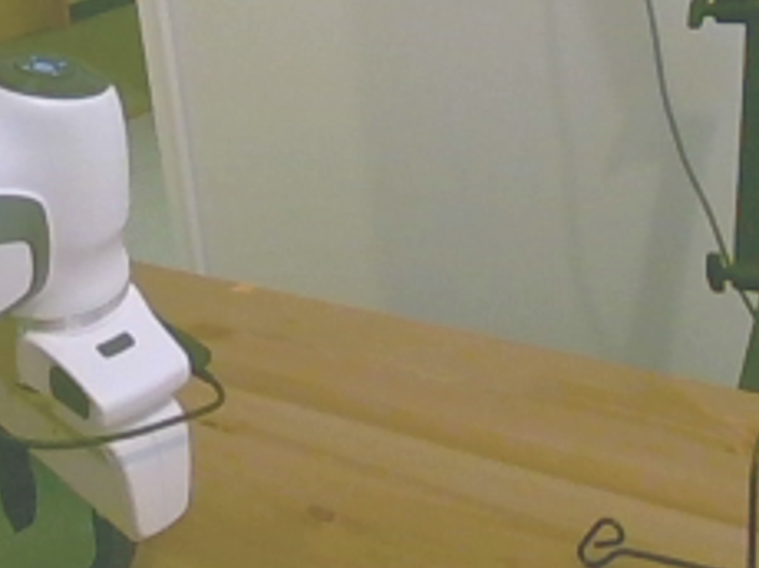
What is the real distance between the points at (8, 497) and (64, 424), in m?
0.129
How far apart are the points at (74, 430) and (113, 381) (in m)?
0.070
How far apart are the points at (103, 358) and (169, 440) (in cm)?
5.8
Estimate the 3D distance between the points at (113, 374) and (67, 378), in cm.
2.4
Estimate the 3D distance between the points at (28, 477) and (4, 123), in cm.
30.4
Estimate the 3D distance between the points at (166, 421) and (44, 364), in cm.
7.3
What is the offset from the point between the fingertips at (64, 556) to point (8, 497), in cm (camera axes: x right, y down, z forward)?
-3.8, -3.5, 1.0
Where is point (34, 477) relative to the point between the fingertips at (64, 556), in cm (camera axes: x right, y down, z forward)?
-2.1, -4.6, 1.4
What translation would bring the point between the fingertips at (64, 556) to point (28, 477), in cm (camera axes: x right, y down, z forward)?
-2.5, -4.8, 1.0
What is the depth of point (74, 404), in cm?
69.2
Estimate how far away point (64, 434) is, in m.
0.742
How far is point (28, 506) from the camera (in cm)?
84.8
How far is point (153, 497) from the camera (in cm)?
70.2
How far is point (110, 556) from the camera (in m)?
0.766
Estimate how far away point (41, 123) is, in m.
0.645
